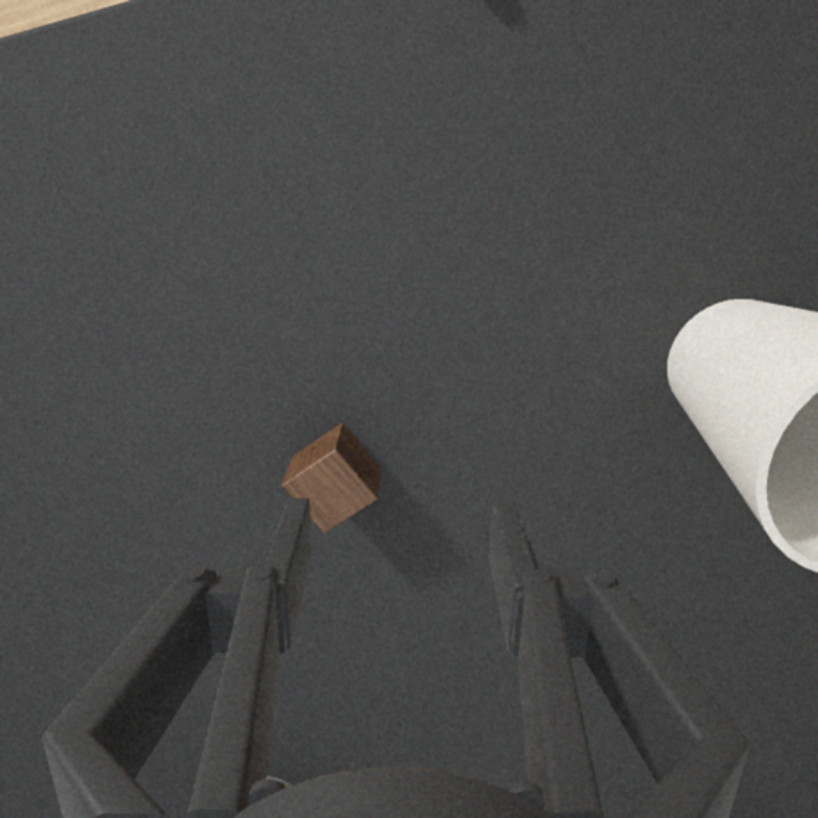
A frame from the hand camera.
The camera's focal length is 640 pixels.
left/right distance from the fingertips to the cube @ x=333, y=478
3.0cm to the left, roughly.
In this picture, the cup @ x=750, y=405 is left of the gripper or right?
Pretty sure it's right.
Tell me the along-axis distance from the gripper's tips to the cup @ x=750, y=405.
Roughly 3.2cm.
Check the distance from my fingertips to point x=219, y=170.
My estimate: 17.1cm.
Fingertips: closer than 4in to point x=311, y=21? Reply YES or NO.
NO
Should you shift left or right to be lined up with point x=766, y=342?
The answer is right.
